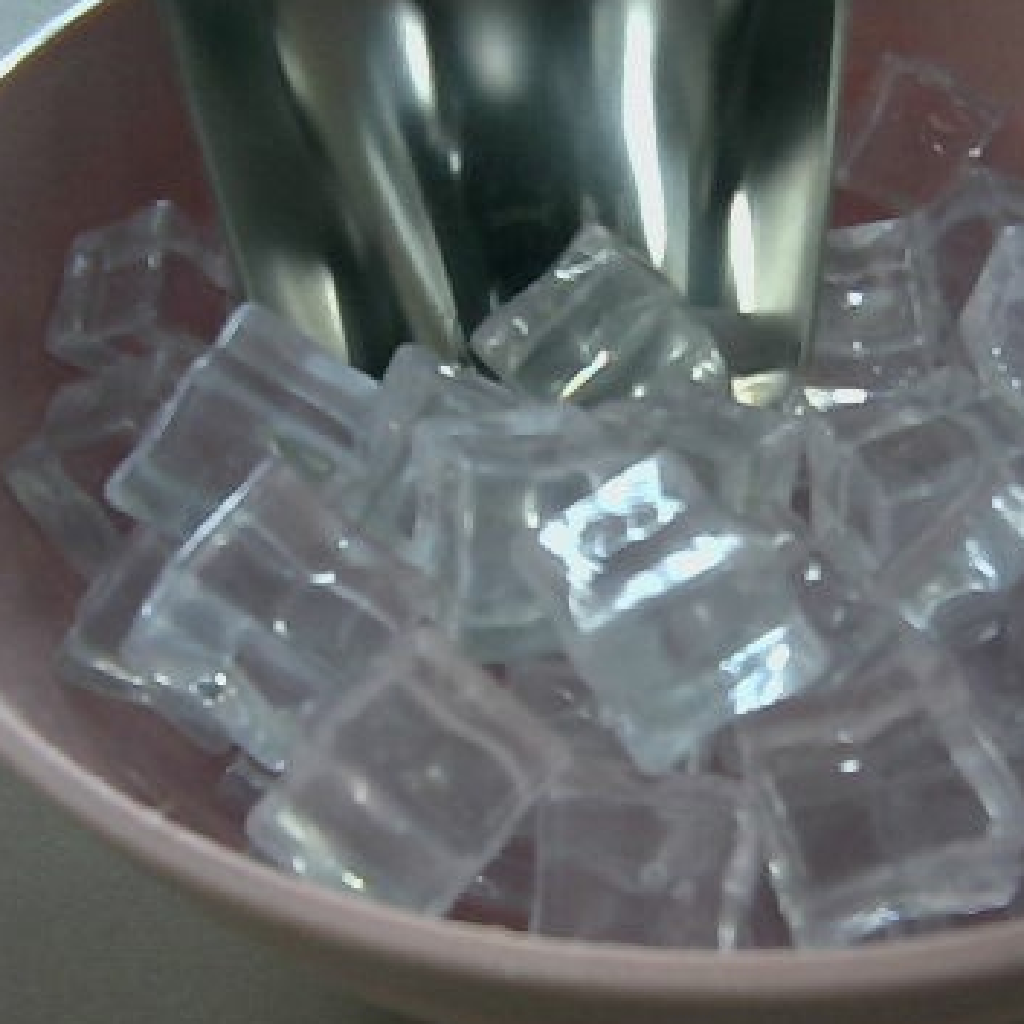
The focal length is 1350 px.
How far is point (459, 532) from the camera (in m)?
0.155
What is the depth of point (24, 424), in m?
0.177
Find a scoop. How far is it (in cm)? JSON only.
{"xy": [456, 59], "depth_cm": 17.6}
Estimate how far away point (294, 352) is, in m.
0.173
